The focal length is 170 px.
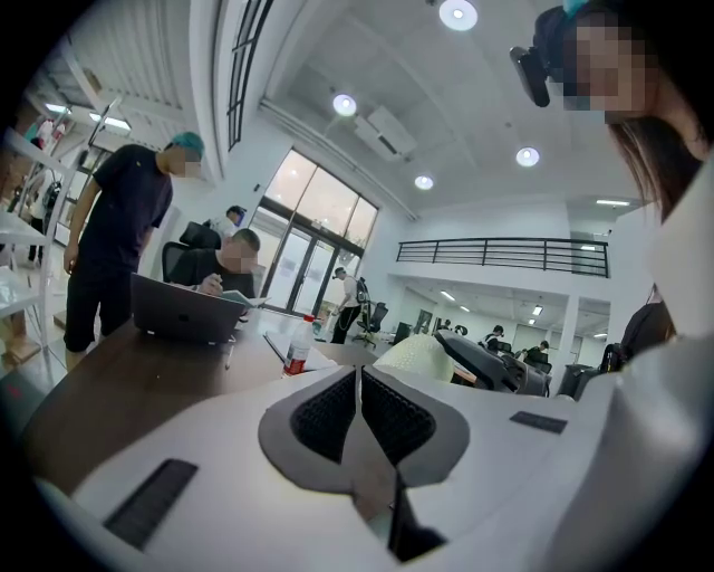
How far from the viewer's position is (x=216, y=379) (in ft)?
1.07

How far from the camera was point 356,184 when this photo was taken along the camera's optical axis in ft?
16.92

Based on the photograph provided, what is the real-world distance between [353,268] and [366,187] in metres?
2.82

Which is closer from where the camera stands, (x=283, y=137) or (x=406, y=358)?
(x=406, y=358)

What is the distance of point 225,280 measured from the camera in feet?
2.71

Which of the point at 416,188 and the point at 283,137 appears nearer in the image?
the point at 283,137

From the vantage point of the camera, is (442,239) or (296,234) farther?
(442,239)

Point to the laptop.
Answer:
(185, 311)

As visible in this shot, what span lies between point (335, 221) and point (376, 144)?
257.1 centimetres

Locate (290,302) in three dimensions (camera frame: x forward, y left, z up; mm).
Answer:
(4496, 1931, -511)

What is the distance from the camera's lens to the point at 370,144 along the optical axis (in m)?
3.98

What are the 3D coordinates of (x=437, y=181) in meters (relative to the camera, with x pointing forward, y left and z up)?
(4.821, -2.582, 3.397)

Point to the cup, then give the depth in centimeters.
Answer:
(415, 356), 15.2 centimeters

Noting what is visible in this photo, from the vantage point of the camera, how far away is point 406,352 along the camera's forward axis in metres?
0.16

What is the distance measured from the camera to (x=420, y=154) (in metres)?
4.22

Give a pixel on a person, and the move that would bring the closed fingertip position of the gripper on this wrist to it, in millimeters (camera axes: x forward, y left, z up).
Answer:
(219, 267), offset (694, 814, 147)

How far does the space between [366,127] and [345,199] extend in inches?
88.63

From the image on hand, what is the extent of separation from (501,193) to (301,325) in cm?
634.1

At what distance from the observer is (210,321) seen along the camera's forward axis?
0.38m

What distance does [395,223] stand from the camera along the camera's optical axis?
20.568 feet
